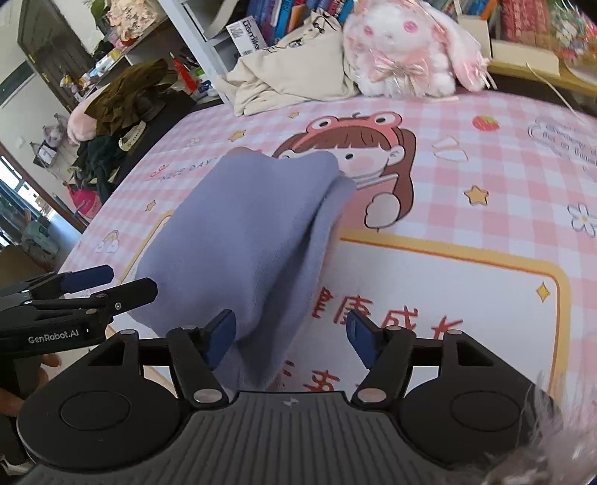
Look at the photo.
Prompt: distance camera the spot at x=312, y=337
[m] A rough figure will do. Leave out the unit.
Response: 0.20

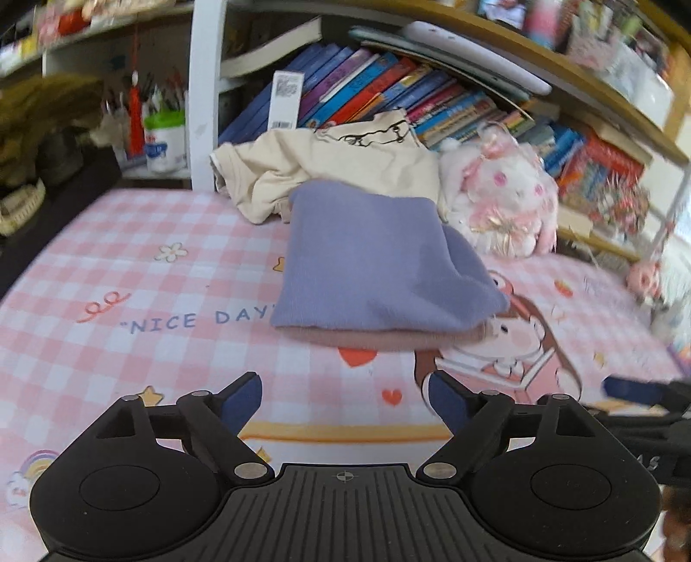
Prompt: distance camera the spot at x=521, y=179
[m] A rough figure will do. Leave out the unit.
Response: 0.36

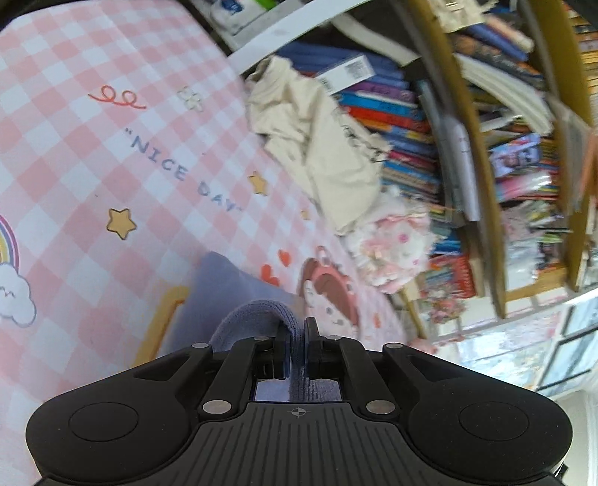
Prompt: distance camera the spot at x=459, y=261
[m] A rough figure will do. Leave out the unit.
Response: 0.68

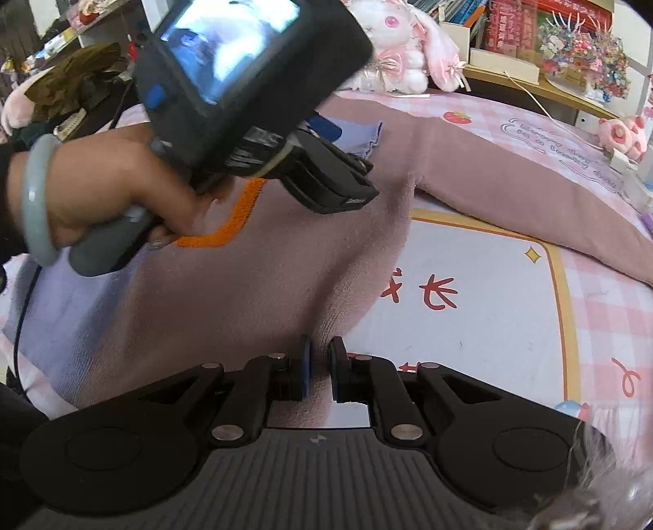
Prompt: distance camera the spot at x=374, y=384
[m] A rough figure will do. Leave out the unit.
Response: 0.08

